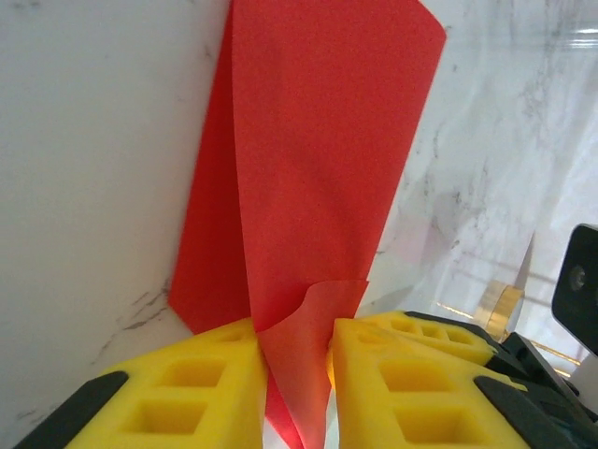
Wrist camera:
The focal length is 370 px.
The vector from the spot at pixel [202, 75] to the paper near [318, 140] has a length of 4cm.
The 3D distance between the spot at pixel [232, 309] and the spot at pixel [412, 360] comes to 5cm.
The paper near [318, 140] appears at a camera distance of 11cm.
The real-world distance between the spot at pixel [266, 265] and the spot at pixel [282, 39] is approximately 6cm.
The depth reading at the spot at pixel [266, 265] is 11cm.
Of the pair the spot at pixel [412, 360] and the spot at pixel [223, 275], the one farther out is the spot at pixel [223, 275].
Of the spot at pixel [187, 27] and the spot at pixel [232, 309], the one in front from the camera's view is the spot at pixel [187, 27].
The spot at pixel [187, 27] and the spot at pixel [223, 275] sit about 6cm from each other.
